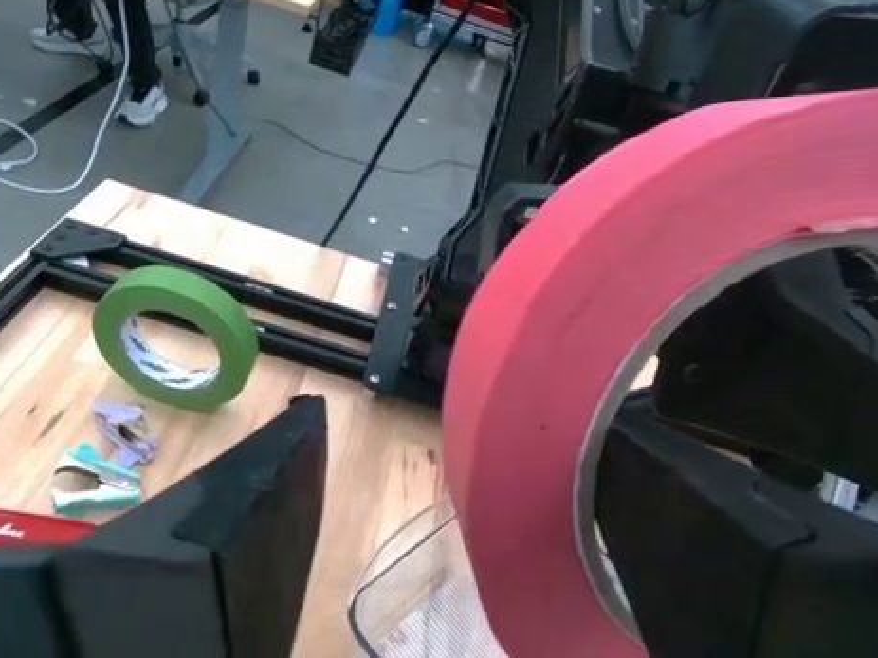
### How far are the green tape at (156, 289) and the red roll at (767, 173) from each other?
407 mm

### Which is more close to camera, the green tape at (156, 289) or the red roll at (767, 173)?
the red roll

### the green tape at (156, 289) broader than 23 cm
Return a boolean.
false

